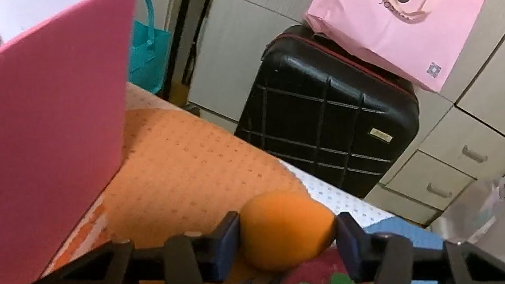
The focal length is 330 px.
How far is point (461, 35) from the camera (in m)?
0.589
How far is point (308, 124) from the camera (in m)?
0.673
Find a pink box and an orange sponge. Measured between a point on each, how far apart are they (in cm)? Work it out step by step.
Pink box: at (24, 136), depth ≈ 7.2 cm
Orange sponge: at (285, 228), depth ≈ 14.0 cm
Difference in the image plane ≈ 8.3 cm
Depth difference = 14.0 - 7.2 = 6.8 cm
Total distance = sqrt(difference in the image plane^2 + depth difference^2) = sqrt(8.3^2 + 6.8^2) = 10.7 cm
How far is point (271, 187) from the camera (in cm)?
20.0
